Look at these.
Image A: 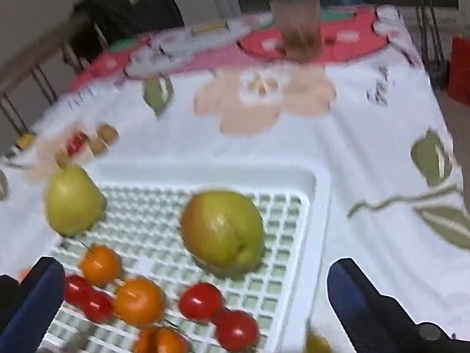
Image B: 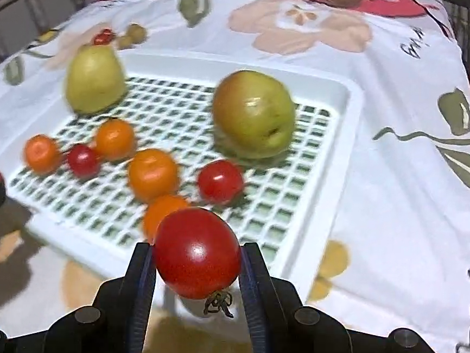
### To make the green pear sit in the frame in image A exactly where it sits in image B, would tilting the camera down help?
yes

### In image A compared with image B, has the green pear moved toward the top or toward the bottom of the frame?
toward the bottom

